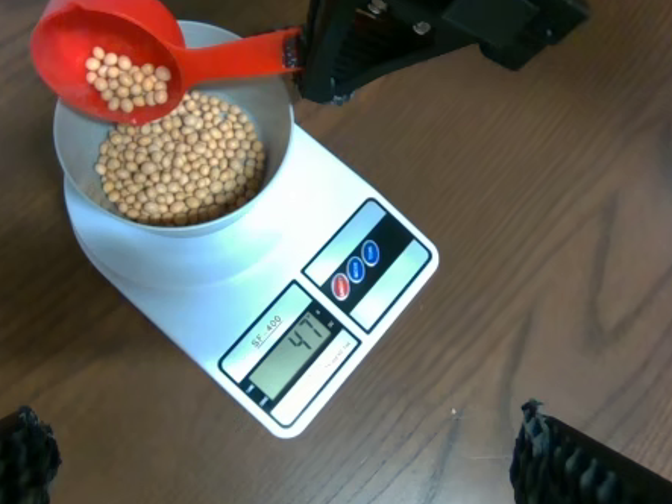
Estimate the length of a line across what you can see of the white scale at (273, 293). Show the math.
Physical size ≈ 15.1 cm
Opposite edges: (161, 330), (327, 151)
Size in the image = √((327 − 161)² + (330 − 151)²) = 244 px
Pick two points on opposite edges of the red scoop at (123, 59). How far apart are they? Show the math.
Physical size ≈ 11.4 cm
Opposite edges: (34, 59), (282, 59)
Size in the image = 282 − 34 = 248 px
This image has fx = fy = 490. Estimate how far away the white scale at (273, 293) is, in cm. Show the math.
Distance from the camera = focal length × physical size / size in the image = 490 × 15.1 / 244 = 30.3 cm
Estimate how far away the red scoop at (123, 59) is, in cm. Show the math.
Distance from the camera = focal length × physical size / size in the image = 490 × 11.4 / 248 = 22.5 cm
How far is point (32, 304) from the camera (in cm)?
30.1
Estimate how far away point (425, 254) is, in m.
0.310
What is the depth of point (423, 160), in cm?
34.6
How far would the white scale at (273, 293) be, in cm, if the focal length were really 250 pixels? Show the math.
Distance from the camera = focal length × physical size / size in the image = 250 × 15.1 / 244 = 15.5 cm
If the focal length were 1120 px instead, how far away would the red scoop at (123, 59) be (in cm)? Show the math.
Distance from the camera = focal length × physical size / size in the image = 1120 × 11.4 / 248 = 51.5 cm
